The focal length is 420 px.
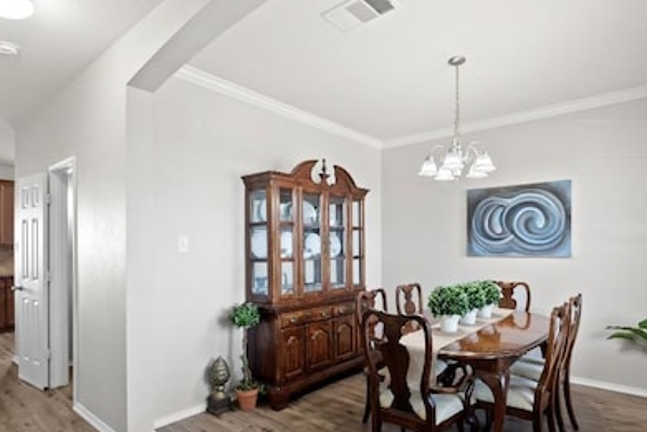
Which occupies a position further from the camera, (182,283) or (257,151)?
(257,151)

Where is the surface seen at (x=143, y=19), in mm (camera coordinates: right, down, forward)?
(-1073, -1170, 2683)

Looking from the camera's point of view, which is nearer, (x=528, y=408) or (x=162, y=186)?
(x=528, y=408)

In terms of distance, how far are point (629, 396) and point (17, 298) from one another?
591cm

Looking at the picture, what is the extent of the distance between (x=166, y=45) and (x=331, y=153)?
2.46 m

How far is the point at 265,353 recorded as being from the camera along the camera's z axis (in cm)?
346

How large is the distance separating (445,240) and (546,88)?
1859mm

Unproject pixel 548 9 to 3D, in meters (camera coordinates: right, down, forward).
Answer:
(1.29, -1.17, 2.42)

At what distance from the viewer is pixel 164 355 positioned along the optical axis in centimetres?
313

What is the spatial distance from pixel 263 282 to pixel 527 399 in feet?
7.16

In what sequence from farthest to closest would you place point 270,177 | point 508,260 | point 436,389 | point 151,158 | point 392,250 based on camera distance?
point 392,250 → point 508,260 → point 270,177 → point 151,158 → point 436,389

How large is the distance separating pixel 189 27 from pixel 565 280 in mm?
3742

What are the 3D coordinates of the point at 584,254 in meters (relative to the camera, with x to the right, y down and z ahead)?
(2.43, 0.36, 3.78)

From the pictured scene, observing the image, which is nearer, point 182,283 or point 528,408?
point 528,408

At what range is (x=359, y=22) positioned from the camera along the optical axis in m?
2.61

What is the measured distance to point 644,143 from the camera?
139 inches

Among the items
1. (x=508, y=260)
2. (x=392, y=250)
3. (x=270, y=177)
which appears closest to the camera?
(x=270, y=177)

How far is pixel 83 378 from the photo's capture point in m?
3.29

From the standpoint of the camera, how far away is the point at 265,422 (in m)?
3.07

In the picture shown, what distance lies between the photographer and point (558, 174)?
397 cm

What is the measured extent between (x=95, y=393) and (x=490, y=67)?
12.5 feet

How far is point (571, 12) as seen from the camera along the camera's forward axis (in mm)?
2448

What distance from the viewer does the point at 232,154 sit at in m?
3.72
